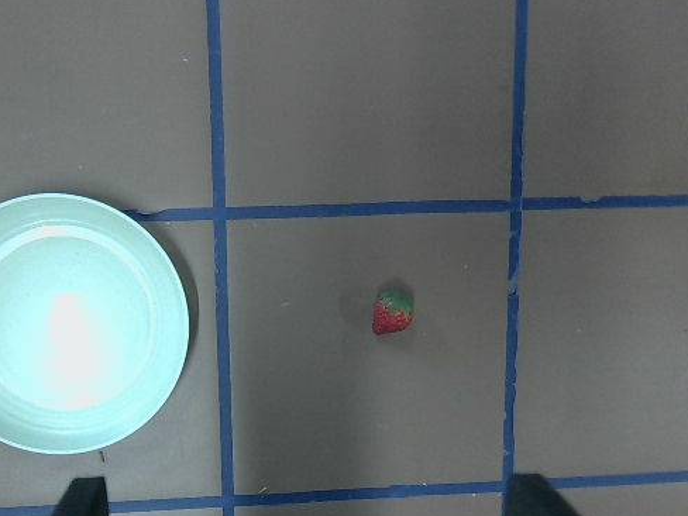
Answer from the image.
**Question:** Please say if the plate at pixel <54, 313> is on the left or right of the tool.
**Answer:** Left.

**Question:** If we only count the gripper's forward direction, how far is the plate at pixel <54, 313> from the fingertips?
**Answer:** About 35.0 cm.

